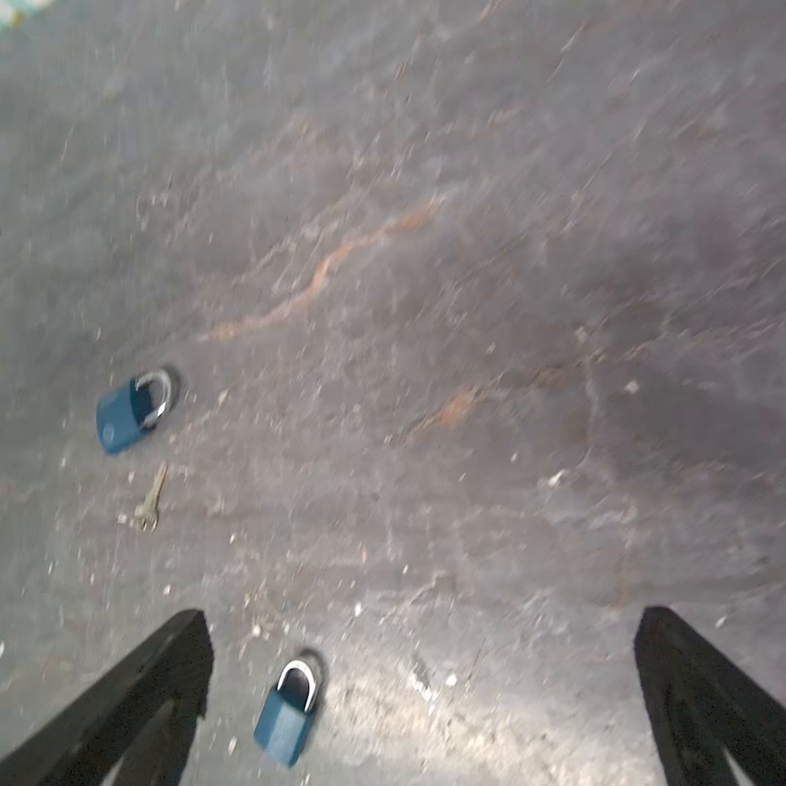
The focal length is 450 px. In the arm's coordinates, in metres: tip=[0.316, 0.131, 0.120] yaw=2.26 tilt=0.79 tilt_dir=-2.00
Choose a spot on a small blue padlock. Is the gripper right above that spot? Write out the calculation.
Small blue padlock: at (287, 718)
Going straight down, the gripper lands at: (524, 568)
Offset right in the picture ~ -0.116 m
Offset up in the picture ~ -0.068 m
Picture right, in the arm's axes = (cos(yaw), sin(yaw)) = (cos(2.26), sin(2.26)) = (-0.636, 0.772)
Picture up, in the arm's axes = (-sin(yaw), cos(yaw)) = (-0.772, -0.636)
Move = offset right * picture right + offset up * picture up = -0.116 * (-0.636, 0.772) + (-0.068) * (-0.772, -0.636) = (0.126, -0.046) m
Goal = tip + move = (0.316, 0.131) + (0.126, -0.046) = (0.442, 0.085) m
Length of the move = sqrt(0.126**2 + (-0.046)**2) = 0.134 m
Lined up (within 0.02 m)? 0.134 >= 0.02, so no
